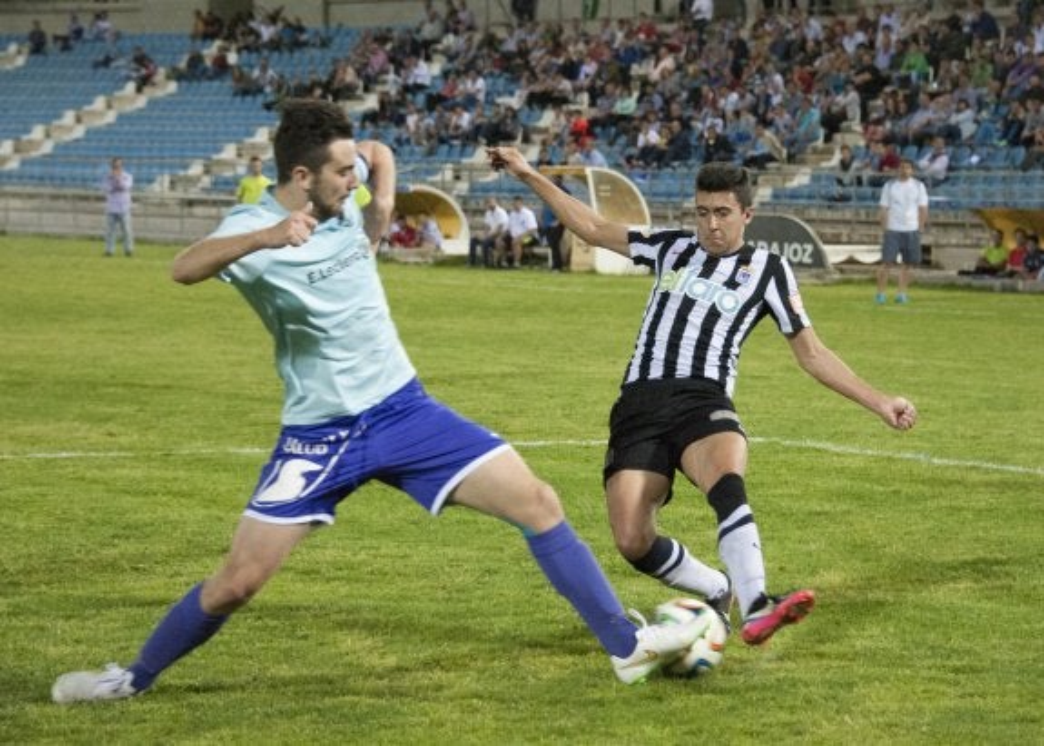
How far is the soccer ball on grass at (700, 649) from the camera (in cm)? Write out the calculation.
Endpoints: (691, 597), (691, 677)
Physical size ~ 29.2 cm
Apparent size = 677 - 597 = 80 px
Focal length ~ 1960 px
Distance from the camera = focal length * physical size / apparent size = 1960 * 29.2 / 80 = 715.4 cm
